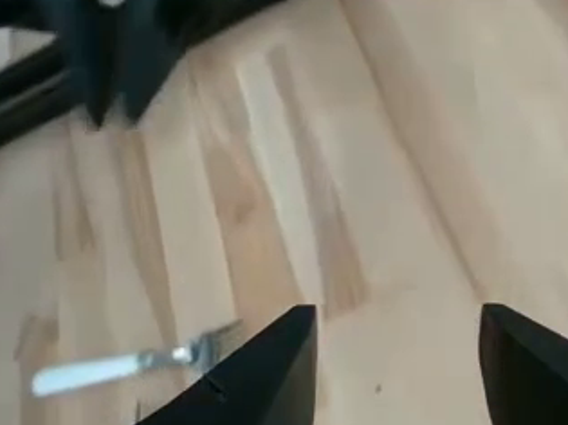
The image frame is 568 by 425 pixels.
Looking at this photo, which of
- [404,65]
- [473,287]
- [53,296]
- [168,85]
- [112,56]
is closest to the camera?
[112,56]

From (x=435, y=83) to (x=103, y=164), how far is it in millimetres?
272

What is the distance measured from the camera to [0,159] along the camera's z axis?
21.99 inches

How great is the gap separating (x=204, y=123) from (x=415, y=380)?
0.26 meters

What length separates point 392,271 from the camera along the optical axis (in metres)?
0.34

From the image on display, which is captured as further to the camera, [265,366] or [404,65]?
[404,65]

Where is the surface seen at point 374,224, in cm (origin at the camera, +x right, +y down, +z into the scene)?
(5.8, 0.7, 36.4)

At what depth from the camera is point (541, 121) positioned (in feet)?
1.14

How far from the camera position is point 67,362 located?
0.42 metres

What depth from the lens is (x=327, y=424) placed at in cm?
32.0

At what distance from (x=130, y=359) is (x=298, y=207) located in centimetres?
14.7

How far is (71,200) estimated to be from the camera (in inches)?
19.40

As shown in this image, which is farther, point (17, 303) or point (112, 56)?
point (17, 303)

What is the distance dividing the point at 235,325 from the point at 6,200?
10.51 inches

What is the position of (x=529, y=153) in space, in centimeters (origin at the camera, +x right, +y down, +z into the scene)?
(15.0, -3.6, 34.2)

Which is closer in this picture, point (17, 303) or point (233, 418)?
point (233, 418)

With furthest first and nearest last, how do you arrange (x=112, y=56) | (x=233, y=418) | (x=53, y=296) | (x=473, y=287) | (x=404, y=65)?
(x=53, y=296)
(x=404, y=65)
(x=473, y=287)
(x=112, y=56)
(x=233, y=418)

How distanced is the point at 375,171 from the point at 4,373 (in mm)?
300

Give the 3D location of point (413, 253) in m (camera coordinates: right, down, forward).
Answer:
(0.079, 0.024, 0.344)

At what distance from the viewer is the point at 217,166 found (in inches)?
17.39

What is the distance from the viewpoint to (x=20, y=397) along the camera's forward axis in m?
0.42

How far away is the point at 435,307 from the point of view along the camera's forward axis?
32.3cm

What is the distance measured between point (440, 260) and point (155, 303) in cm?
19.5
